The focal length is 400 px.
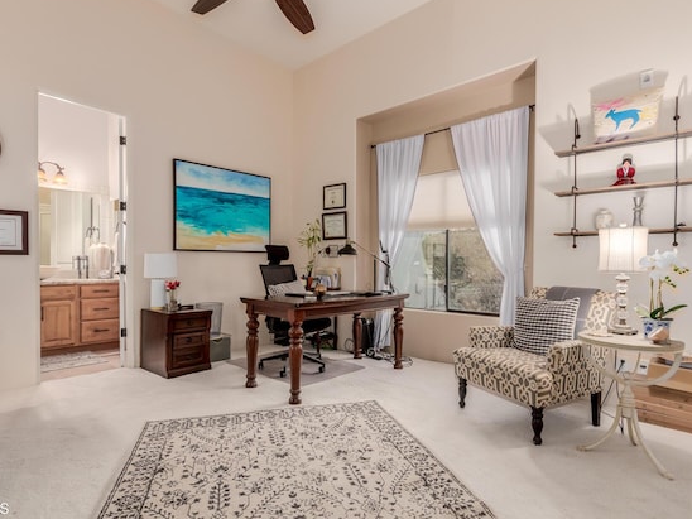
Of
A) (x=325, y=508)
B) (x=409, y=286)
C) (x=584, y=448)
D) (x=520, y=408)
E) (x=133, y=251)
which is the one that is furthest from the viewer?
(x=409, y=286)

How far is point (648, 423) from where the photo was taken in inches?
112

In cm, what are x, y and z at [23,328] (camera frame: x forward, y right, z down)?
(330, -277, 60)

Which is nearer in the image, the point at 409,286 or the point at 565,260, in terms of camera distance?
the point at 565,260

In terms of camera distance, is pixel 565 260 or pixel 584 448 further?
pixel 565 260

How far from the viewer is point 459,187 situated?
14.7ft

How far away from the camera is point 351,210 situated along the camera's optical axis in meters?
4.95

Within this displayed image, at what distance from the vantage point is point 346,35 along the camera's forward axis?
4.89 m

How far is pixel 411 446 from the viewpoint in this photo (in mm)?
2361

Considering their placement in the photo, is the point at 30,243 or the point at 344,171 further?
the point at 344,171

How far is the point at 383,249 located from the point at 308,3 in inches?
109

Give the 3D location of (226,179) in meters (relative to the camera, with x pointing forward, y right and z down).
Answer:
(4.85, -1.46, -0.97)

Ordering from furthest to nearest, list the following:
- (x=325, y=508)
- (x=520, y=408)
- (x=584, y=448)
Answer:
(x=520, y=408) > (x=584, y=448) > (x=325, y=508)

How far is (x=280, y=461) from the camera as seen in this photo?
2.13 metres

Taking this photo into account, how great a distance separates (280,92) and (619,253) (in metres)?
4.57

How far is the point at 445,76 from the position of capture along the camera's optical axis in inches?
164

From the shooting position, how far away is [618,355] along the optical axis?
3050 mm

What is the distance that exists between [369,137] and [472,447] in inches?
153

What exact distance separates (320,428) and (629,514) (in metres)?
1.59

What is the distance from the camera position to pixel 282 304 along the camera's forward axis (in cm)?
309

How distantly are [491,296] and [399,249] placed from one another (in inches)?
45.7

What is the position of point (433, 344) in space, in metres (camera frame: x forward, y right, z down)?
(4.55, 0.97, 0.94)

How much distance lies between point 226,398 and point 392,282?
2513 millimetres
